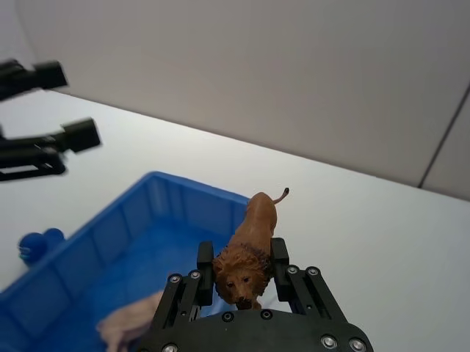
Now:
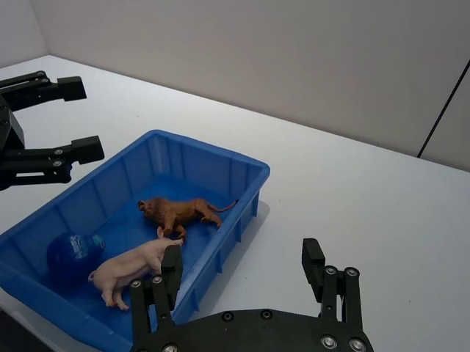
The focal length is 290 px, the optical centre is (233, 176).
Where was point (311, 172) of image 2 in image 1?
[314, 208]
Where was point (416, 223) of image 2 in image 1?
[427, 261]
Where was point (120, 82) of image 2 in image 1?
[117, 117]
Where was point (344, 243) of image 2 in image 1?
[354, 287]
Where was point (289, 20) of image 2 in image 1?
[285, 56]
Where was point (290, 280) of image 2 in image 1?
hidden
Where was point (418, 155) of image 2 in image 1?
[420, 185]
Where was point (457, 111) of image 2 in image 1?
[458, 142]
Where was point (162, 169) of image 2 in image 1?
[162, 211]
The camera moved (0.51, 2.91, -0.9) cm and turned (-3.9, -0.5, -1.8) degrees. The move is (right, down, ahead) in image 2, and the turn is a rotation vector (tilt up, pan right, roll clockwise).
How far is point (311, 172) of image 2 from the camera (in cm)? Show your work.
In image 1: (314, 208)
Lens distortion: small
With the camera's turn undone = (314, 208) rotated by (3.9, 0.5, 1.8) degrees = (316, 191)
Parallax in y = 191 - 172 = 19 px
Pixels from centre = 191 - 176 = 15 px
Depth = (focal length * move down - pixels from centre * move ahead) / parallax = (290 * 2.91 - 15 * (-0.9)) / 19 = (843.9 - (-13.5)) / 19 = 857.4 / 19 = 45.1 cm
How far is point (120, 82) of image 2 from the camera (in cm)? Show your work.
In image 1: (117, 117)
Lens distortion: small
With the camera's turn undone = (117, 117) rotated by (3.9, 0.5, 1.8) degrees = (120, 93)
Parallax in y = 93 - 82 = 11 px
Pixels from centre = 93 - 176 = -83 px
Depth = (focal length * move down - pixels from centre * move ahead) / parallax = (290 * 2.91 - (-83) * (-0.9)) / 11 = (843.9 - 74.7) / 11 = 769.2 / 11 = 69.9 cm
